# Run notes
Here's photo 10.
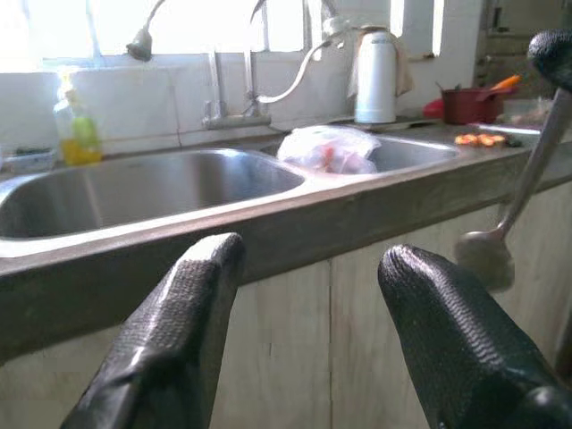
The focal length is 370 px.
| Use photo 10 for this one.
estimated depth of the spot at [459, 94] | 99.8 centimeters |
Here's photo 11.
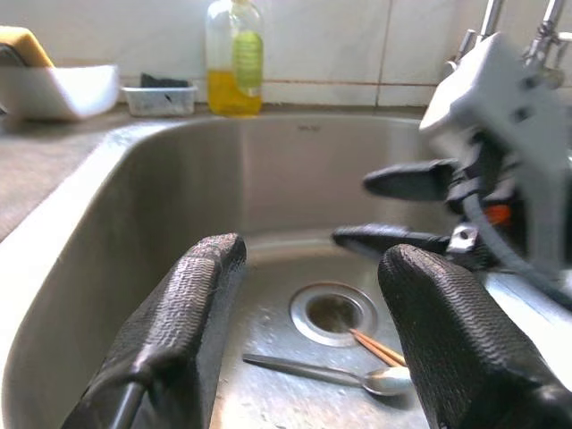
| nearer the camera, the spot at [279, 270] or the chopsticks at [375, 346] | the chopsticks at [375, 346] |
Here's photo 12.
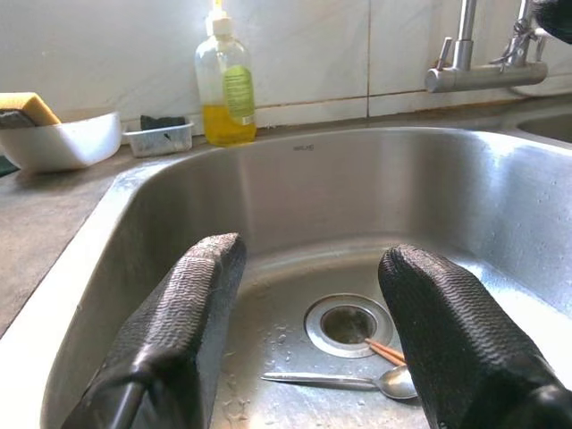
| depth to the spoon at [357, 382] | 36.7 centimeters |
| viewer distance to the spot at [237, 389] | 36.4 centimeters |
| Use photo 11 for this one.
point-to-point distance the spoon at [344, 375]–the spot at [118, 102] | 38.5 centimeters |
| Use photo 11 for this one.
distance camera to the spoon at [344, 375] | 35.6 centimeters |
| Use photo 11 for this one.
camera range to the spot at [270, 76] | 49.3 centimeters |
